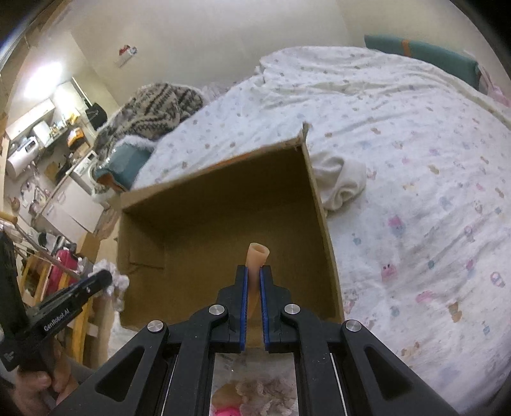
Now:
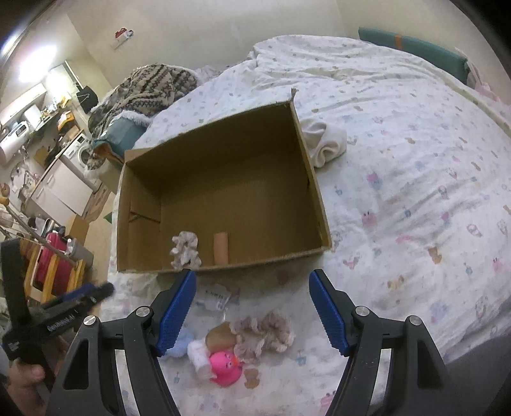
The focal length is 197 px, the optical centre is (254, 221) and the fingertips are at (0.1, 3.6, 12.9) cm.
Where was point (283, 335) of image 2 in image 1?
[289, 401]
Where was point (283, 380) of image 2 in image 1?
out of view
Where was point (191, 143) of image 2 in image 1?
[194, 187]
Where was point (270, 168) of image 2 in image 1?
[280, 216]
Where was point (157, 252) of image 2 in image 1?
[162, 301]
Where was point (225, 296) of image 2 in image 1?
[232, 358]
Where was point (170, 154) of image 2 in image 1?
[171, 198]
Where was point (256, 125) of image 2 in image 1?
[263, 169]
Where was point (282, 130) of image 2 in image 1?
[294, 173]
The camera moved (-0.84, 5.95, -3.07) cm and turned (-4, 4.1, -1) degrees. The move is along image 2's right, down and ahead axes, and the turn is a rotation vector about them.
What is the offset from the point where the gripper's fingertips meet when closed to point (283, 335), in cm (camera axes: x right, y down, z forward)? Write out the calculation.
Same point in image 1: (289, 401)
Lens distortion: too large to triangulate
Depth by eye ~ 18.9 cm
Right of the camera ~ 3.2 cm
Down from the camera ~ 12.4 cm
From the fingertips = (right, down, depth) - fingertips = (3.2, 12.4, 18.9) - (0.1, 3.6, 12.9) = (3.1, 8.8, 6.0) cm
Would closing now pinch that exact spot? no
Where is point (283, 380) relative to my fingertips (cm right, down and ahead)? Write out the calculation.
Same point in image 1: out of view, so can't triangulate
Depth by eye ~ 16.0 cm
Right of the camera ~ 3.1 cm
Down from the camera ~ 17.2 cm
From the fingertips = (right, down, depth) - fingertips = (3.1, 17.2, 16.0) - (0.1, 3.6, 12.9) = (3.0, 13.6, 3.1) cm
Would closing now pinch that exact spot? no
